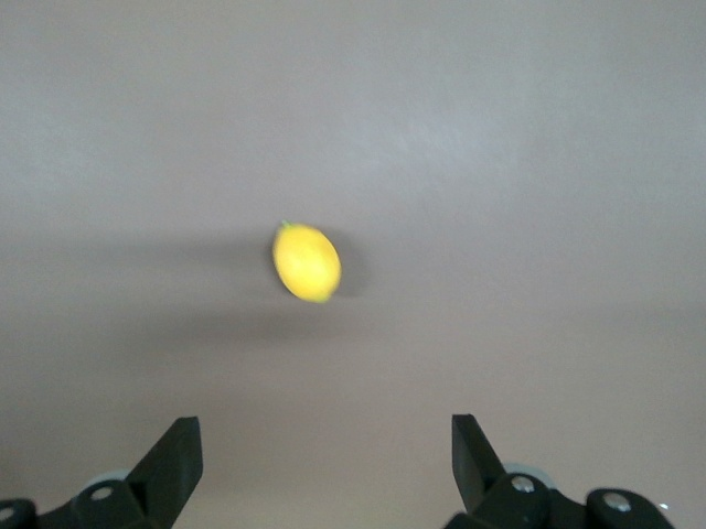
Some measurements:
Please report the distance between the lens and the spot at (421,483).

533 millimeters

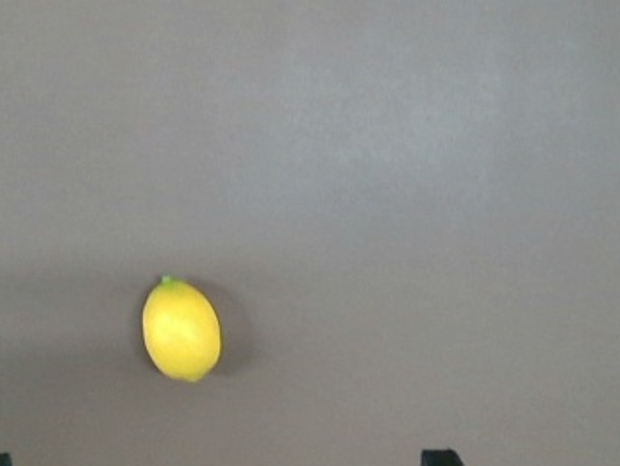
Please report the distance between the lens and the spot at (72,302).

622 millimeters

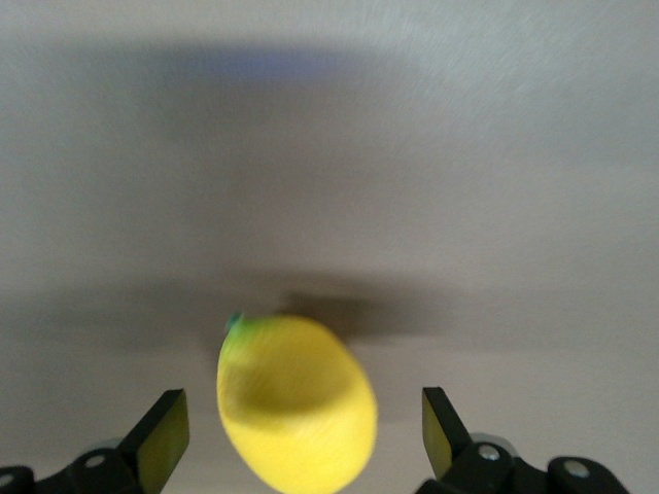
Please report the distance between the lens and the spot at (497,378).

193 millimeters

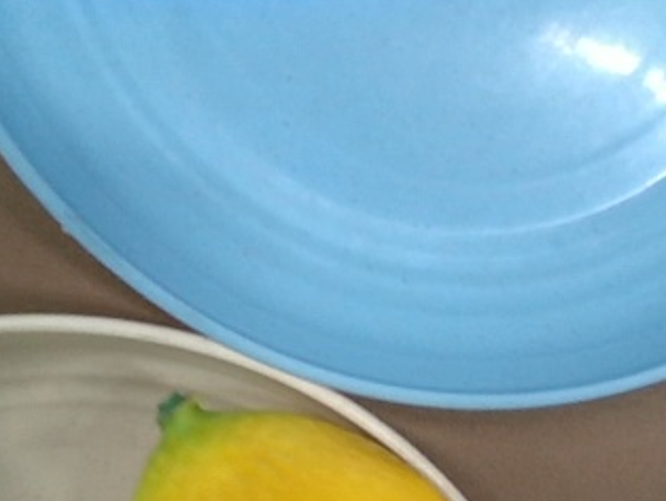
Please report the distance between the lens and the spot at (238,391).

154 millimeters

